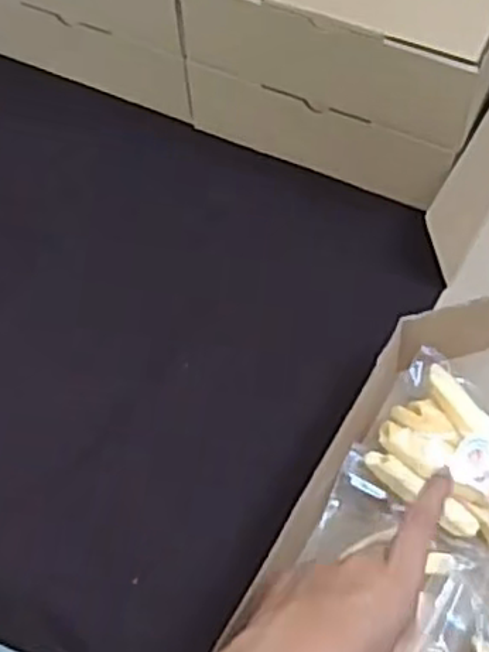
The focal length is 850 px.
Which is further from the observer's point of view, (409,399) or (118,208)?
(118,208)

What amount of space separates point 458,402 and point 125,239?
0.28m

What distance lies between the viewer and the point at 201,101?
2.082 feet

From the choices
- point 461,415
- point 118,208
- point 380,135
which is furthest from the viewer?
point 118,208

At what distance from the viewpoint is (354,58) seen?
529mm

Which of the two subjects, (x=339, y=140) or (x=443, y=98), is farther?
(x=339, y=140)

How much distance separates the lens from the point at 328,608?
37.4 cm

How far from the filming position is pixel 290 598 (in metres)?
0.38

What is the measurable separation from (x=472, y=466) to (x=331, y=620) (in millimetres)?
151

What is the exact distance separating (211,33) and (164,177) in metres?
0.13

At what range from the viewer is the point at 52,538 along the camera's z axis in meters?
0.59

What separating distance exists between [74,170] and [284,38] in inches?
7.39

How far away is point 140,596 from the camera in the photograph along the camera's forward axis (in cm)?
59.2

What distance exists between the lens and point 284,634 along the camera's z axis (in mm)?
361

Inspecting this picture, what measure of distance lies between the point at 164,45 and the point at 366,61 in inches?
6.18

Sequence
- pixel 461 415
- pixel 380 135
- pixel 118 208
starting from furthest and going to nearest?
pixel 118 208, pixel 380 135, pixel 461 415

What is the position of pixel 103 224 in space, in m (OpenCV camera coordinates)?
(-0.103, -0.076, 0.633)

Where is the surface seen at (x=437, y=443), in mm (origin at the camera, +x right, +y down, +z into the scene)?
(108, 64, 485)

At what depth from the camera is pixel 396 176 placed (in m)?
0.58

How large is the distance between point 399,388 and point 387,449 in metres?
0.05

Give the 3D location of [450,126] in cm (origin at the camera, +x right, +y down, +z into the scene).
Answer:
(13.3, -12.8, 53.3)

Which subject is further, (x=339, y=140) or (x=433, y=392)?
(x=339, y=140)

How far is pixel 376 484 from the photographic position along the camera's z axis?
0.49 metres
